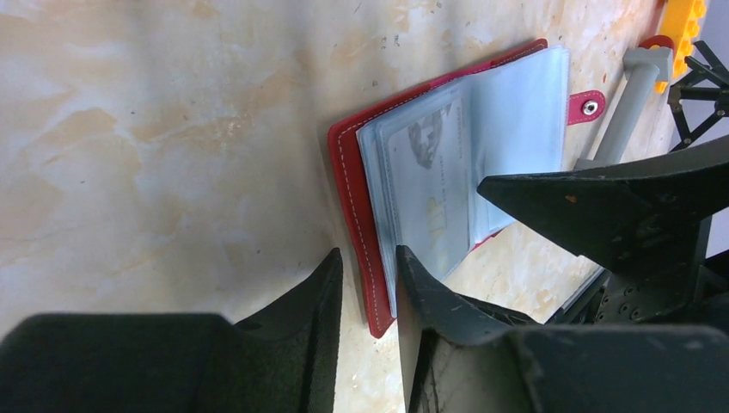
1. Operator question: is the white credit card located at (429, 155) on the right of the gripper?
yes
2. how far do I still have to push forward to be even with the white credit card
(in centimeters)
4 cm
3. Say how far the tool tip is from the red cover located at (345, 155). (in centimeters)
4 cm
